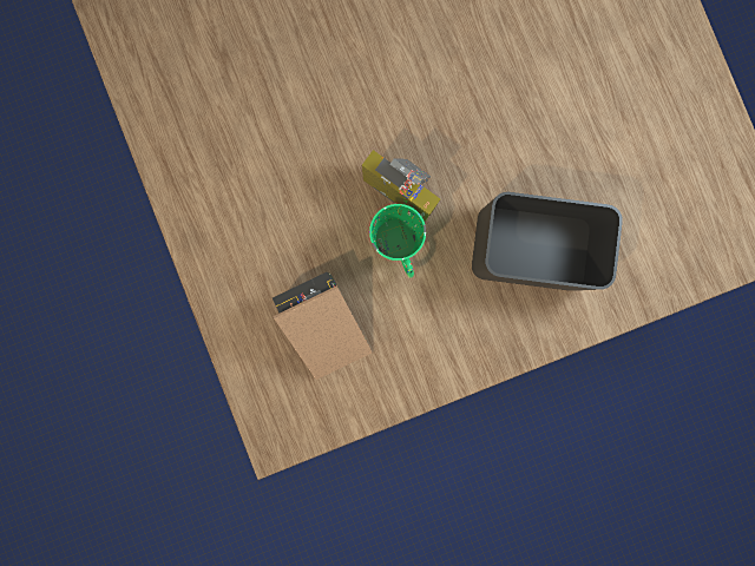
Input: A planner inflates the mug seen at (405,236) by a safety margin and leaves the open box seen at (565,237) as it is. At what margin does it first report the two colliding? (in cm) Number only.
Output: 10
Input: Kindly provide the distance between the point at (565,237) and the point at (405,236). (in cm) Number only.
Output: 28
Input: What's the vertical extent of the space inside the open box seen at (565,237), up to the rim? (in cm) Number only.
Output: 13
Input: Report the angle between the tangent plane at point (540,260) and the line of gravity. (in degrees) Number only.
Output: 90
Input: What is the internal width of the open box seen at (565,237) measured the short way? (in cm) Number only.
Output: 12
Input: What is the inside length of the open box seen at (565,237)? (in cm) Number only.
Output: 20
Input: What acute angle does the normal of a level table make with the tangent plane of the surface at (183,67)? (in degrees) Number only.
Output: 90
